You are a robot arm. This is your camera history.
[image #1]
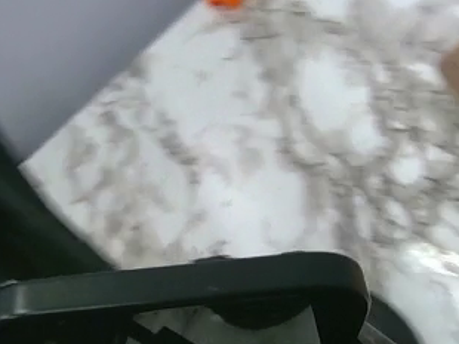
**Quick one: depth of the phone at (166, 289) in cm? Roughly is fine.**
10 cm.

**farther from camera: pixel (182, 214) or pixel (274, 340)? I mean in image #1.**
Pixel (182, 214).

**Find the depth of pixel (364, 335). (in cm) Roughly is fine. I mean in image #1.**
12 cm.

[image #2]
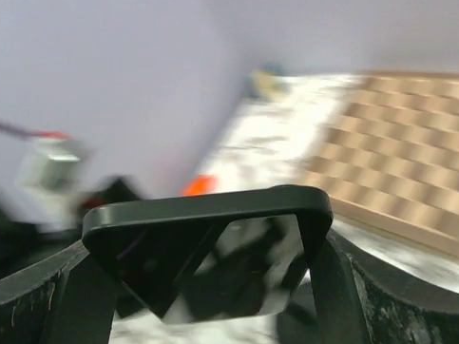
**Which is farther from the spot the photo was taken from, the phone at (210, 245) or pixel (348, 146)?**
Pixel (348, 146).

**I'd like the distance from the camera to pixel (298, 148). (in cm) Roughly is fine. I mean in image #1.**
45 cm.

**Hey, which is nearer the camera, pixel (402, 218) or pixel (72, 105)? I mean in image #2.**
Pixel (402, 218).

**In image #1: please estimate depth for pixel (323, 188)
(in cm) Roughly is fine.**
42 cm.

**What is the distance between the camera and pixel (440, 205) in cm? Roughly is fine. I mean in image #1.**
37 cm.

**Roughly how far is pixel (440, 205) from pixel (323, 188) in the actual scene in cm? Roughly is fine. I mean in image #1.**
8 cm.

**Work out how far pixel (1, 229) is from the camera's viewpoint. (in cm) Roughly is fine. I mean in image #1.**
16 cm.

